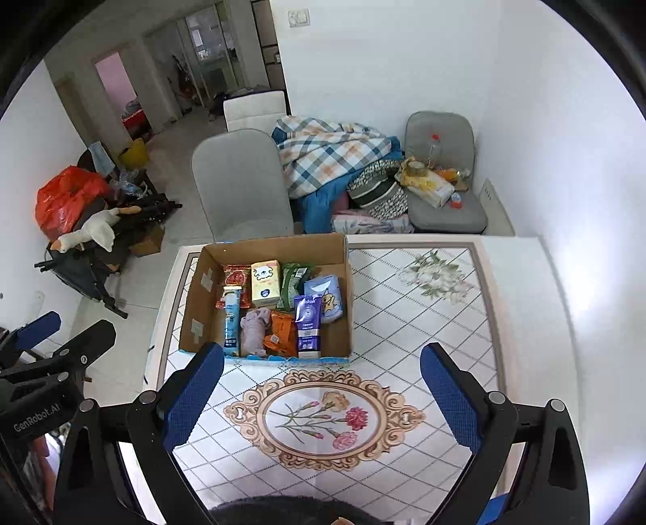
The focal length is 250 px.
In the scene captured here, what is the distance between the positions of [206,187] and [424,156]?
1043mm

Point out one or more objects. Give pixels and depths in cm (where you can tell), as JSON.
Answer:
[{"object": "open cardboard box", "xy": [346, 288]}, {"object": "purple tube", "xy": [308, 325], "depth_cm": 48.6}, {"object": "table", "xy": [444, 323], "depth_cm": 49.7}, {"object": "purple plush toy", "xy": [254, 325], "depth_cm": 49.7}, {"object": "yellow tissue pack", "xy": [265, 282], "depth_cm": 54.1}]

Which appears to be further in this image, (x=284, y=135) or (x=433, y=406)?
(x=284, y=135)

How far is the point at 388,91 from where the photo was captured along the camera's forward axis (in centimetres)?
90.0

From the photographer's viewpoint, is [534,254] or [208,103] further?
[208,103]

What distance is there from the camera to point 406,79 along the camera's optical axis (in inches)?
32.64

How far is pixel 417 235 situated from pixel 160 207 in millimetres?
1976

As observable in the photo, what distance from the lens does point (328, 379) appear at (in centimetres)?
46.9

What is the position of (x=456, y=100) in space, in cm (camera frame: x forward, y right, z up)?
(84.4, 65.3, 83.4)

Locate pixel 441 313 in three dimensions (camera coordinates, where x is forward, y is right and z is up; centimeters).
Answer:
(51.1, 27.1, -8.8)

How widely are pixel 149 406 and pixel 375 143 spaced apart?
3.751 ft

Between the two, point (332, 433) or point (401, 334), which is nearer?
point (332, 433)

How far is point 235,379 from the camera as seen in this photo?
483 millimetres

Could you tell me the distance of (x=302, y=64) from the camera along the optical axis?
2.709ft

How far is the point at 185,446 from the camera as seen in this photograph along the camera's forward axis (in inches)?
15.75

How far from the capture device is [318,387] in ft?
1.515

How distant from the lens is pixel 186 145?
8.831ft

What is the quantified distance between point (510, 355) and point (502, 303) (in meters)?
0.135
